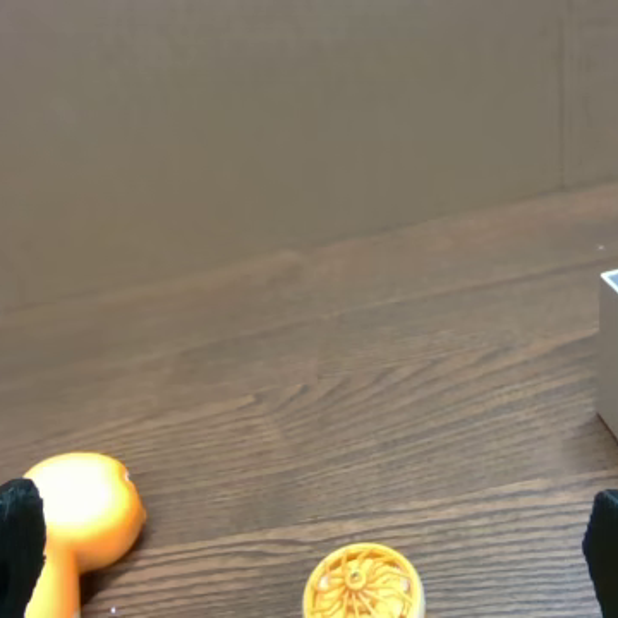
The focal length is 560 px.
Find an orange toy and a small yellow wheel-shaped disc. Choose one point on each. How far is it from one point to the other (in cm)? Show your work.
Orange toy: pixel (95, 514), depth ≈ 27.9 cm
Small yellow wheel-shaped disc: pixel (364, 581), depth ≈ 23.7 cm
Gap in the image plane ≈ 13.3 cm
Depth gap = 27.9 - 23.7 = 4.2 cm
Total distance = √(gap in the image plane² + depth gap²) = √(13.3² + 4.2²) = 13.9 cm
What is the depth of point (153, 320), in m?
0.55
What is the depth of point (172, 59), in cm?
51.4
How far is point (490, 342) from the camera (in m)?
0.40
